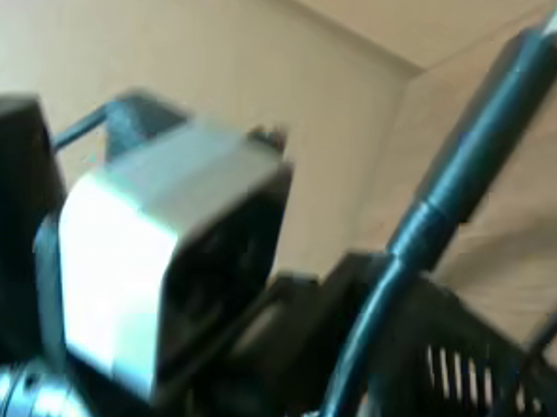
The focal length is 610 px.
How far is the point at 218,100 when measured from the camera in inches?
37.54

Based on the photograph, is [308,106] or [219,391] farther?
[308,106]

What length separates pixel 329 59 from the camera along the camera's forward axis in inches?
38.67

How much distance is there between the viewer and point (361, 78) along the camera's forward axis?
99.0cm

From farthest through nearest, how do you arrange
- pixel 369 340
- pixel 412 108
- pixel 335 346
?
1. pixel 412 108
2. pixel 335 346
3. pixel 369 340

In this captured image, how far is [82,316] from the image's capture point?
0.125 metres

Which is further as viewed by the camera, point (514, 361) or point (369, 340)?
point (514, 361)

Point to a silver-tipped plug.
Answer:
[537, 44]

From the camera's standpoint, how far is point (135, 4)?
93.7 centimetres

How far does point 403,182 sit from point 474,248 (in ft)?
0.880

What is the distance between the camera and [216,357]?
159 mm

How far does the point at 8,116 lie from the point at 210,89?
2.603 feet

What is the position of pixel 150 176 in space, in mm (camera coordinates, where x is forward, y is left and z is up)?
(113, 23, 6)

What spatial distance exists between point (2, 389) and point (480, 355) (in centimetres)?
13.7

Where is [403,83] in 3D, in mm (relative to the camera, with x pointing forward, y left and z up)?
(1001, -207, 205)

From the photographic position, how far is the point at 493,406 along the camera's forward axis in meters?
0.167

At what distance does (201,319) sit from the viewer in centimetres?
12.9

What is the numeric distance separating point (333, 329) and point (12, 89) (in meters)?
0.858
